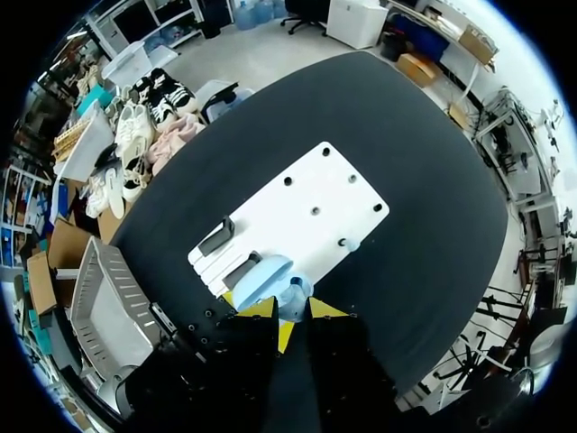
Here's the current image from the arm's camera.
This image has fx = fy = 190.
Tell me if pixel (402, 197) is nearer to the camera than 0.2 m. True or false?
False
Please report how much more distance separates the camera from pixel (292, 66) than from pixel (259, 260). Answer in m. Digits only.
1.004
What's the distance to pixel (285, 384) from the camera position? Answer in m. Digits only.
0.251
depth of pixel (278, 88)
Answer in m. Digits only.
0.324
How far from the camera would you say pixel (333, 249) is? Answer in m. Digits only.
0.273
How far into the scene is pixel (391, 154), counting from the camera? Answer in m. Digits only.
0.301
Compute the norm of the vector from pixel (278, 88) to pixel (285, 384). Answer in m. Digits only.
0.575
